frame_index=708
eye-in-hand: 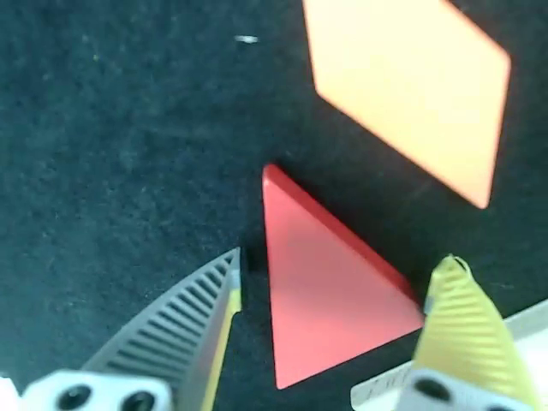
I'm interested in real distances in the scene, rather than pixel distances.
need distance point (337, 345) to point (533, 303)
approx 5.7 centimetres
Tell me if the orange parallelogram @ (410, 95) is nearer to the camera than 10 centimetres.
Yes.
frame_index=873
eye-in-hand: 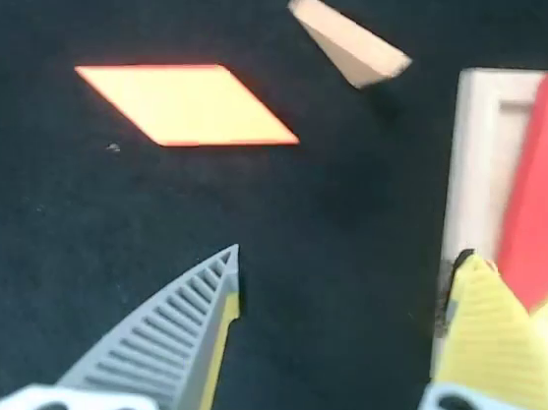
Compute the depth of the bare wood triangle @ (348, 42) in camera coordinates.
Around 13.5 centimetres.
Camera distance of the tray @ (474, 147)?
16.1 centimetres, roughly.
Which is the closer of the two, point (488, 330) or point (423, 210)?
Point (488, 330), it seems.
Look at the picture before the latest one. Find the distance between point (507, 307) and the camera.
Looks like 11.3 centimetres.
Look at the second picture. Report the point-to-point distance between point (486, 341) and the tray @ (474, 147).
About 8.9 centimetres.
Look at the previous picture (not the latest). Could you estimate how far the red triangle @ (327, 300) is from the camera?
Its depth is about 11.1 centimetres.
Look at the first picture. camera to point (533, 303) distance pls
Estimated at 11.1 centimetres.
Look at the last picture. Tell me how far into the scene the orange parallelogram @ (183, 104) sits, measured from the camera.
Looks like 15.2 centimetres.
